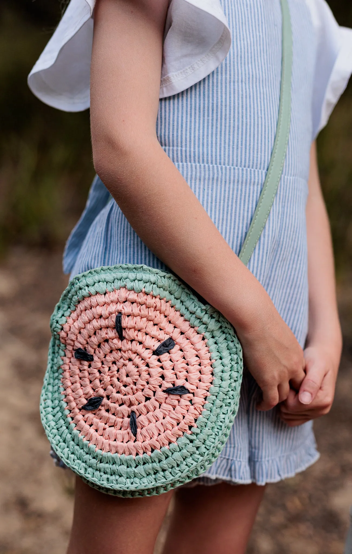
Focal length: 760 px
Width-wise, the bag's round body comes in at 18.3 centimeters.
By my estimate, the bag's round body is 59.9 centimeters from the camera.
